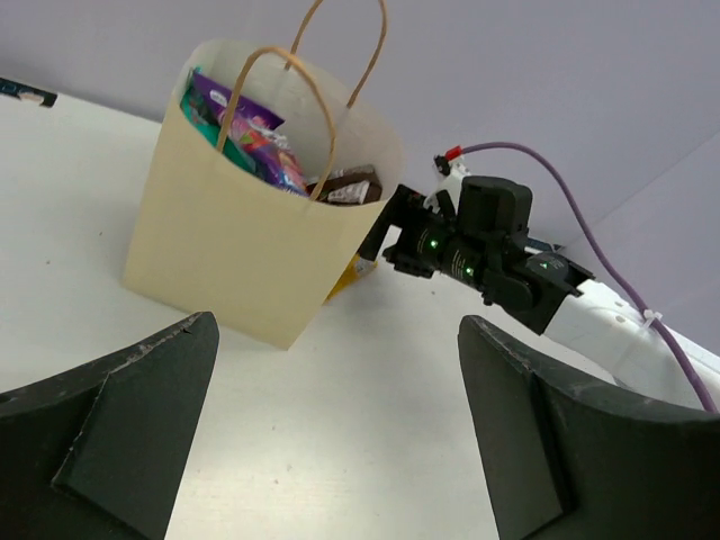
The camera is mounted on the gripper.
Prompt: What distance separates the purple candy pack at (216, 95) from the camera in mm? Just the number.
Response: 393

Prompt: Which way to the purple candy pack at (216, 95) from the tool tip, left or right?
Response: left

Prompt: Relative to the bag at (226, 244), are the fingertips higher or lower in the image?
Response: Lower

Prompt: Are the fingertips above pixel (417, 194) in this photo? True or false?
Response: False

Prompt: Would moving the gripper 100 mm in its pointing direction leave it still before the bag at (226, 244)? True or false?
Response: True

